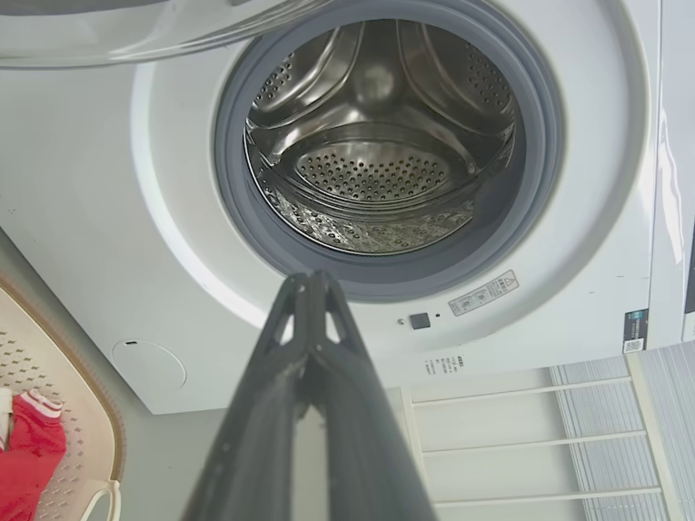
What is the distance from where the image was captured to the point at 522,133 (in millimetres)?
436

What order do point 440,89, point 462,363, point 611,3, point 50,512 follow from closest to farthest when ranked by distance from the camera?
point 611,3 < point 50,512 < point 462,363 < point 440,89

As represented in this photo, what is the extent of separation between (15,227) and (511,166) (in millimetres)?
578

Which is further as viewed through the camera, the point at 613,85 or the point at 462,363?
the point at 462,363

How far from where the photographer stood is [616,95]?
0.401m

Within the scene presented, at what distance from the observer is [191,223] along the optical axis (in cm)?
50.8

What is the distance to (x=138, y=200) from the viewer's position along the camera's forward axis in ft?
1.564

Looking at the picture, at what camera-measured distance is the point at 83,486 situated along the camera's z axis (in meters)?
0.456

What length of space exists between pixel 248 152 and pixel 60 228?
249 millimetres

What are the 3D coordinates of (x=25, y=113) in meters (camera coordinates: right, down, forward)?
(-0.328, -0.151, 0.430)

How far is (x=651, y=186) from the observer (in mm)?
436

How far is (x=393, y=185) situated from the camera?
0.843 meters

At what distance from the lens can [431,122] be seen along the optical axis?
80.7cm

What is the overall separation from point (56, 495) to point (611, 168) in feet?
2.164

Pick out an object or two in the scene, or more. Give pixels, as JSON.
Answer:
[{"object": "washing machine door", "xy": [56, 0]}]

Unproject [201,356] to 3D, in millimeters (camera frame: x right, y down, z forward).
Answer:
(-202, 132, 608)

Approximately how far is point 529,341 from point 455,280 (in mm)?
120

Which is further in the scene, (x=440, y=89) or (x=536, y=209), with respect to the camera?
(x=440, y=89)
